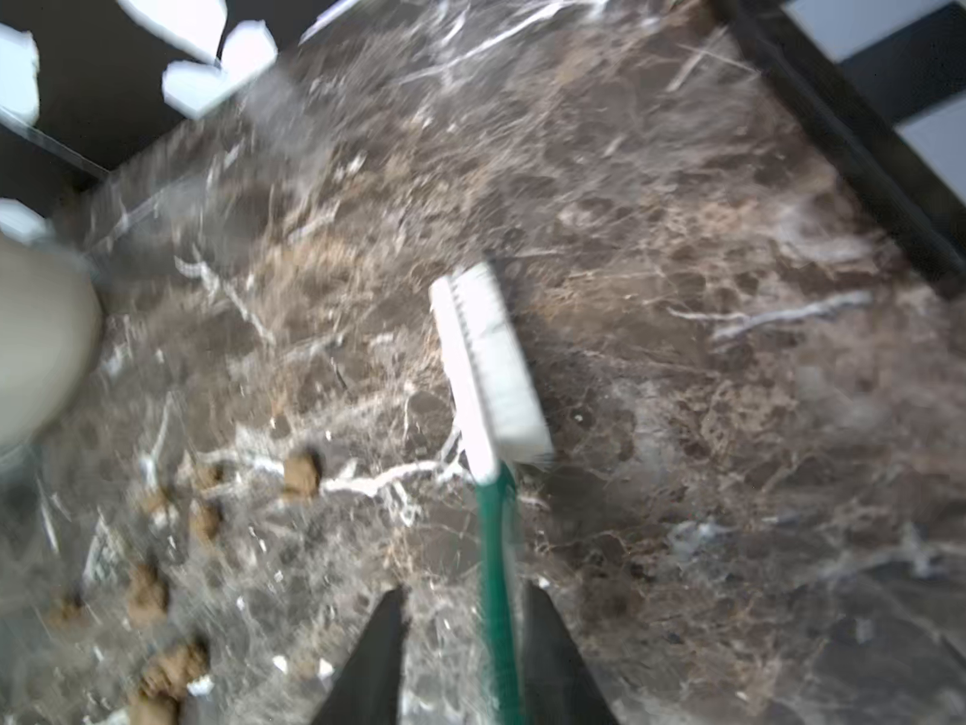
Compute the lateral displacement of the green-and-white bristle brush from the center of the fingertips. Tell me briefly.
Estimate: 1.4 cm right.
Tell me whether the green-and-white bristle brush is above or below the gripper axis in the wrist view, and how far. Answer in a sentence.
Moving 0.5 cm up aligns it.
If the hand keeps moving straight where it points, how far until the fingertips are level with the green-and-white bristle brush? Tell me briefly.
Approximately 7.0 cm.
